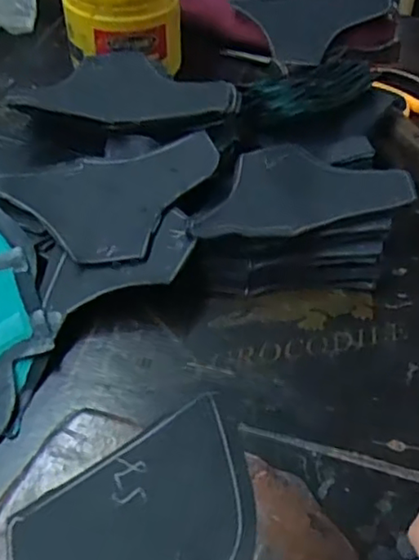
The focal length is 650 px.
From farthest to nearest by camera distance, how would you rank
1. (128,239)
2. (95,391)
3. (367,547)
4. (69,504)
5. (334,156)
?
1. (334,156)
2. (128,239)
3. (95,391)
4. (367,547)
5. (69,504)

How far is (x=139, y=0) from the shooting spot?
0.53m

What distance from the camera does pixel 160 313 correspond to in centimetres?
40.9

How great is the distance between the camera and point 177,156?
0.44m

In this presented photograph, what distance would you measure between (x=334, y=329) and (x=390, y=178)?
0.373ft

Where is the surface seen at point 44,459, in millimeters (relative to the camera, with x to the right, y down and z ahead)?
(-81, 88, 318)

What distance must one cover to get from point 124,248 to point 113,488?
0.21m

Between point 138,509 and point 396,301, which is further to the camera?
point 396,301

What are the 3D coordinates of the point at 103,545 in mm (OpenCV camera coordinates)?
(-34, 84, 203)

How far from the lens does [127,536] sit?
0.20 meters

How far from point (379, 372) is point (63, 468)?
187 mm

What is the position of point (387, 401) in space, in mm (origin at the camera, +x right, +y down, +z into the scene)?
(102, 70, 362)

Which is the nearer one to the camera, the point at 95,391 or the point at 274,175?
the point at 95,391

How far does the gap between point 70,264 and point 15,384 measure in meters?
0.08

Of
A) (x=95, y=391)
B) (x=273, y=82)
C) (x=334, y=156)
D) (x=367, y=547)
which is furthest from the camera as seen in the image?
(x=273, y=82)

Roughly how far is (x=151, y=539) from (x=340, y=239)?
25.9 cm

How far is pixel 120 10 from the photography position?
53.7 cm

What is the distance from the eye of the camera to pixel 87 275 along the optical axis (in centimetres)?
39.9

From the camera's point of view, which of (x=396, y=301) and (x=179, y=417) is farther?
(x=396, y=301)

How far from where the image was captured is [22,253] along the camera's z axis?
1.332ft

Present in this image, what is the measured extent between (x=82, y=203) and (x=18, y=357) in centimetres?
11.2

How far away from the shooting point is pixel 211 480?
0.22 meters

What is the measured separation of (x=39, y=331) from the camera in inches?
14.96
